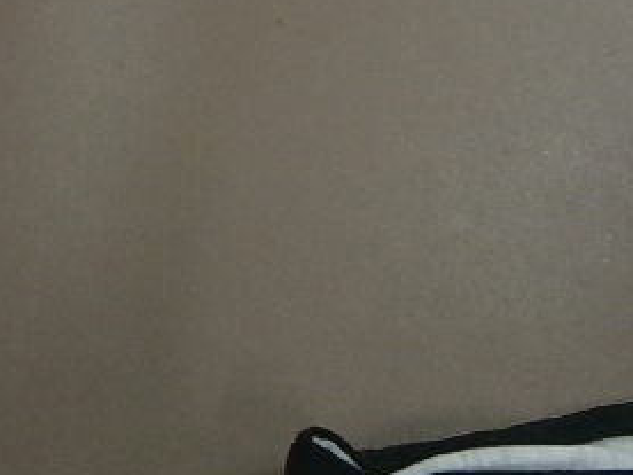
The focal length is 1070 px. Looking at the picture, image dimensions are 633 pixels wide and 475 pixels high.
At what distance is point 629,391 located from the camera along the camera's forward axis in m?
0.27

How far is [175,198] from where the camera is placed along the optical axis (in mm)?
255

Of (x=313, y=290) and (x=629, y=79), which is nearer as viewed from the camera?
(x=313, y=290)

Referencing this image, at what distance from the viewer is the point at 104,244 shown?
24.5 cm

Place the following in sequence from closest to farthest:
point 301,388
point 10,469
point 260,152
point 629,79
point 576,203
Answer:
point 10,469 → point 301,388 → point 260,152 → point 576,203 → point 629,79

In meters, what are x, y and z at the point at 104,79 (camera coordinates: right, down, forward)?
(-0.053, -0.039, 0.262)

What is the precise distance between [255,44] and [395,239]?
6.4cm

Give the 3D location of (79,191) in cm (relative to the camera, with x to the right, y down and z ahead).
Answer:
(-5.5, -1.1, 24.9)

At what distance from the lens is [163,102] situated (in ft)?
0.87

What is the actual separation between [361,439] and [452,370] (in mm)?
30

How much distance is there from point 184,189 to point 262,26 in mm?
54

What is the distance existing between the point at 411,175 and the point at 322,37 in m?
0.04

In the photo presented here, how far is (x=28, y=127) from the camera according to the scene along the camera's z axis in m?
0.25

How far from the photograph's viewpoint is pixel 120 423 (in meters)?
0.23

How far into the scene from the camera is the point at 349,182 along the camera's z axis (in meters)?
0.27

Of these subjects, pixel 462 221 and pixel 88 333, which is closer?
pixel 88 333

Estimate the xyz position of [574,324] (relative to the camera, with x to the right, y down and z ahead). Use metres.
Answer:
(0.065, 0.022, 0.273)

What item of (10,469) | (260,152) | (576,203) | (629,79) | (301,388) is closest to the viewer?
(10,469)

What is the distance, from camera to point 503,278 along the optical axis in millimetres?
272

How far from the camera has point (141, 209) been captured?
9.90 inches

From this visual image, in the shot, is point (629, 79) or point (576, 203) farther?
point (629, 79)

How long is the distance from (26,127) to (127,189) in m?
0.03

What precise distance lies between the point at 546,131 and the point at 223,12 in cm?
9.5
